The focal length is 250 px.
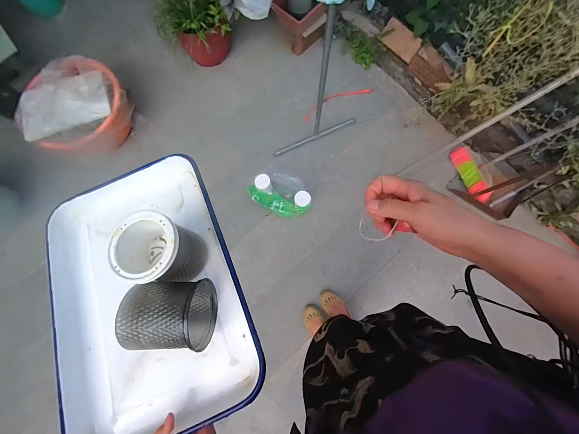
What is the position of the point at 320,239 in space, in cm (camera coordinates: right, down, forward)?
(17.3, 12.3, 138.4)

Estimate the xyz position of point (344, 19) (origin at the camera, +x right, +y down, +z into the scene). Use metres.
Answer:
(0.341, -1.214, 1.530)

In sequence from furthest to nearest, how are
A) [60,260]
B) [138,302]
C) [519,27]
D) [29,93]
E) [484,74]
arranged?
[29,93] → [484,74] → [519,27] → [60,260] → [138,302]

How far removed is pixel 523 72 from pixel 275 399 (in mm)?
1696

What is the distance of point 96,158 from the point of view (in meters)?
1.293

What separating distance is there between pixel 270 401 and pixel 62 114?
180.0 centimetres

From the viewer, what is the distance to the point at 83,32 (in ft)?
5.468

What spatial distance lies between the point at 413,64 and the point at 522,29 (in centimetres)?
62.2

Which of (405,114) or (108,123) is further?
(405,114)

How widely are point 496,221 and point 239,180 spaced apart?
1550mm

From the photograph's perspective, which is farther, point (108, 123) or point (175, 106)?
point (175, 106)

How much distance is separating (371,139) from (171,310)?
1.479 meters

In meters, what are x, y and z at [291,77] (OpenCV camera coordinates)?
(0.016, -0.896, 1.595)

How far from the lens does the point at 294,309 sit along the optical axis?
131.4 cm

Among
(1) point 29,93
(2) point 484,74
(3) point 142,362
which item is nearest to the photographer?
(3) point 142,362

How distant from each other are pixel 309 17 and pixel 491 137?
121.8 cm

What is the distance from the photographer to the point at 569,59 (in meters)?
0.792

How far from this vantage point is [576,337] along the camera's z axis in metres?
0.247

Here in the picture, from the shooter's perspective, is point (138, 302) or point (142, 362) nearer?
point (138, 302)

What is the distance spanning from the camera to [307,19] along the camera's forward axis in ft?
4.573

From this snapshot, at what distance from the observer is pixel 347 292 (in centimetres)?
132.7

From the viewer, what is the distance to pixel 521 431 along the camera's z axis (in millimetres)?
167

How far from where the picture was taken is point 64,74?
1.344m
